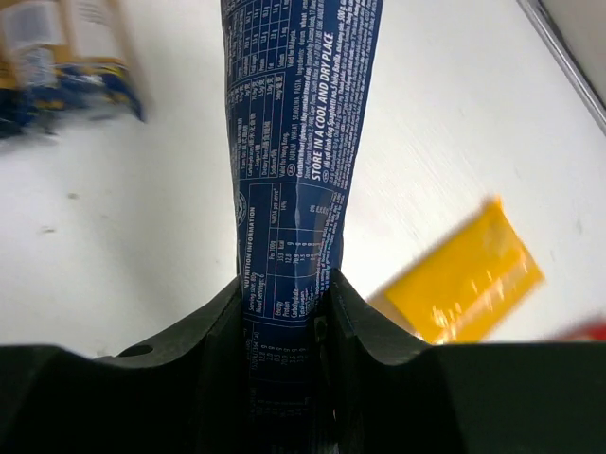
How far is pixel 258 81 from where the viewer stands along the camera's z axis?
0.111 metres

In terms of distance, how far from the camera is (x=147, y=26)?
285 mm

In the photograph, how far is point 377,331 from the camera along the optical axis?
0.269 feet

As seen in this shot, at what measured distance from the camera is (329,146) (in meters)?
0.111

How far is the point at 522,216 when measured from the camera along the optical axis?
0.375 meters

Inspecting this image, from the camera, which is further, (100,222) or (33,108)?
(100,222)

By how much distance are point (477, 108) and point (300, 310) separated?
357 millimetres

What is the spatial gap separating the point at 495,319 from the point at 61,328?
0.332 metres

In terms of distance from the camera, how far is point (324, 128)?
0.358ft

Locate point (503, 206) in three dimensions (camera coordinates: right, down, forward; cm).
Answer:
(19.7, -2.3, 36.9)

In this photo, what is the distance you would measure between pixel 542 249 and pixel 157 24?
0.409 metres

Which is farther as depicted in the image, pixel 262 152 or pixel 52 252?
pixel 52 252

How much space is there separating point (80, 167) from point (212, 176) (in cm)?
9.0

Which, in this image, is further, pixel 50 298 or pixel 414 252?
pixel 414 252

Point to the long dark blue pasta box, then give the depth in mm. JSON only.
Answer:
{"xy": [295, 132], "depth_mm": 107}

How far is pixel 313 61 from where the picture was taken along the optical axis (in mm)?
107

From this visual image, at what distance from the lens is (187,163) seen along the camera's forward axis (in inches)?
11.05

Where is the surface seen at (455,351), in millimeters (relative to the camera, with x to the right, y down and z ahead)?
(14, 11, 34)
